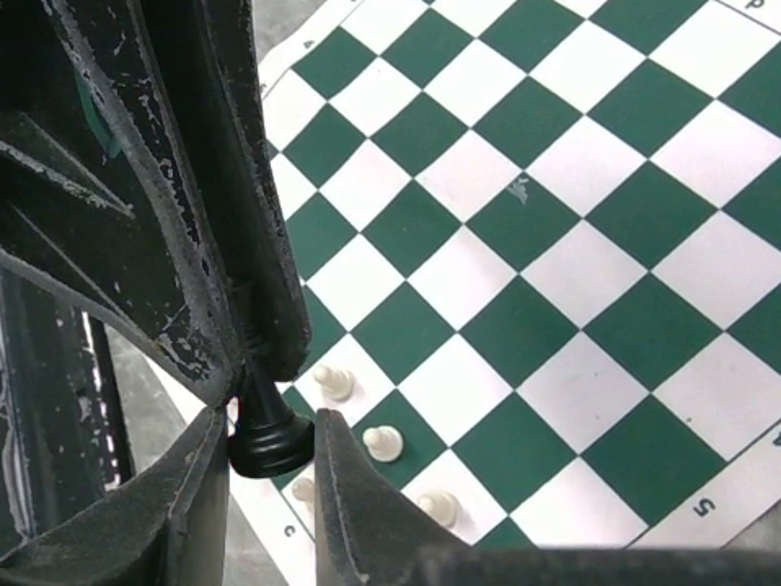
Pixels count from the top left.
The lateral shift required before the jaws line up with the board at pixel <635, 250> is 15cm right.
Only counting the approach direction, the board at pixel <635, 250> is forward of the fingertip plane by 14cm.
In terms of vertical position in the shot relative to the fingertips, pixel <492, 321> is further up.
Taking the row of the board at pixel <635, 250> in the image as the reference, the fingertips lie below it.
